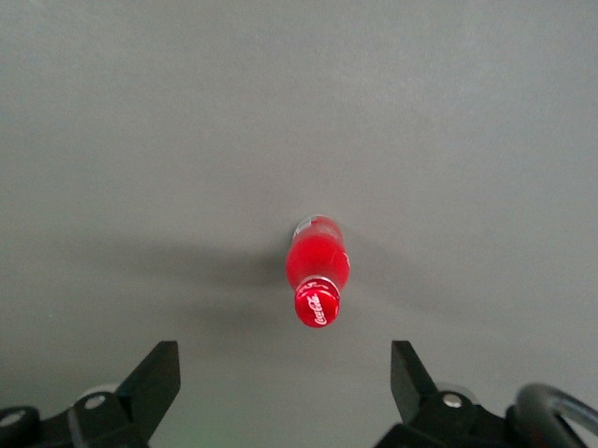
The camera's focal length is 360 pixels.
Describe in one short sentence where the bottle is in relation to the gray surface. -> The bottle is on the gray surface.
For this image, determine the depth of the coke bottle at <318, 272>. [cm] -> approx. 23.5 centimeters
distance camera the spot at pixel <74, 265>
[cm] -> approx. 39.8 centimeters
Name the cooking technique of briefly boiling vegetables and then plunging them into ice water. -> Blanching
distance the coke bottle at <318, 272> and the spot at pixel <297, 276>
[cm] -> approx. 2.0 centimeters
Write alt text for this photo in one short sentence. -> A small Coca-Cola bottle with its cap toward the camera, seen between two robot gripper fingers.
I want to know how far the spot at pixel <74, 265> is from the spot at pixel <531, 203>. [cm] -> approx. 50.1 centimeters
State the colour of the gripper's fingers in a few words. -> Black
